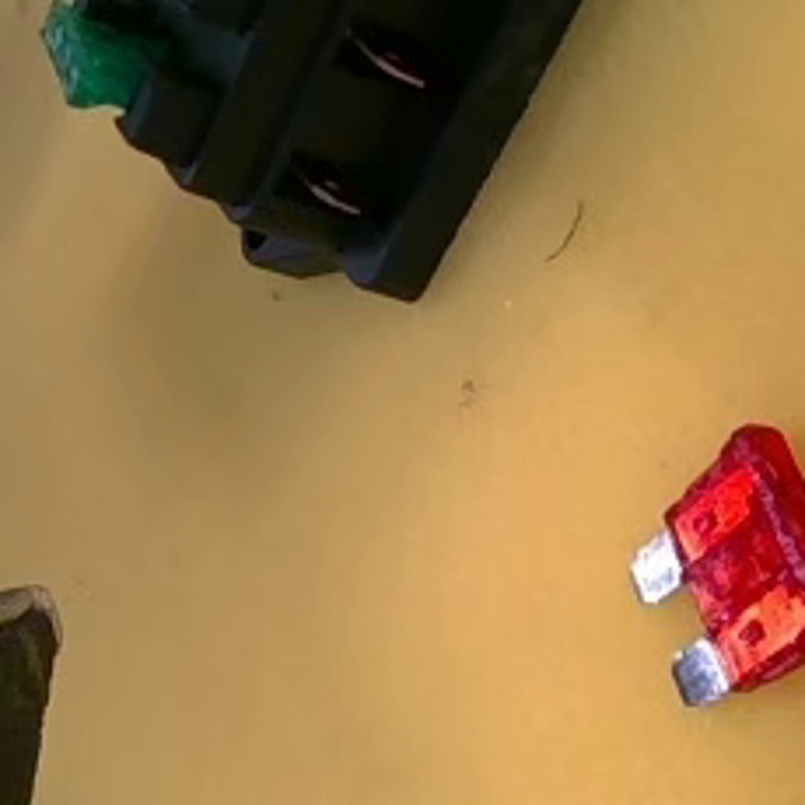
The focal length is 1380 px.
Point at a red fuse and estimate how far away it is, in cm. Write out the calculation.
Position in the image: (757, 561)
Opposite edges: (694, 480), (784, 674)
Size in the image = √((784 − 694)² + (674 − 480)²) = 214 px
Actual size ≈ 1.7 cm
Distance = focal length × actual size ÷ size in the image = 1380 × 1.7 ÷ 214 = 11.0 cm
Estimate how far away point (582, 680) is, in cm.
12.6
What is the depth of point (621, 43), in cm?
13.2
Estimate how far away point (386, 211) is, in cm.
14.7
